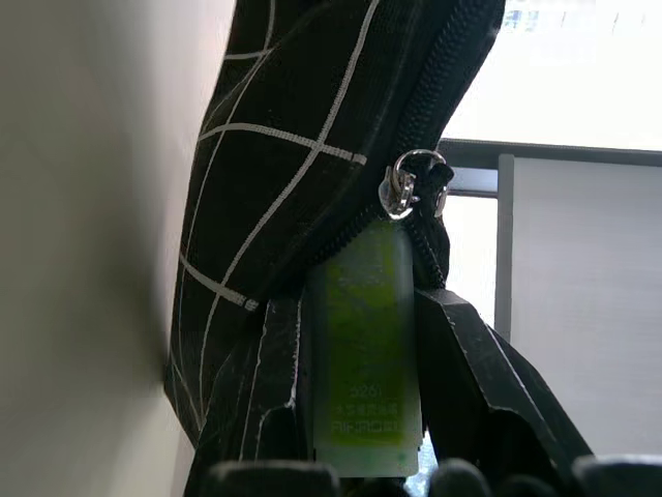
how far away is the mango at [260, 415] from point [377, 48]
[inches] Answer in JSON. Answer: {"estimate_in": null}
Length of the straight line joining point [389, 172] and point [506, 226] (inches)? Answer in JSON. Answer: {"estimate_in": 34.6}
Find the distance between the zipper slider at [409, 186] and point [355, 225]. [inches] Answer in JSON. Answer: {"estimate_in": 0.5}
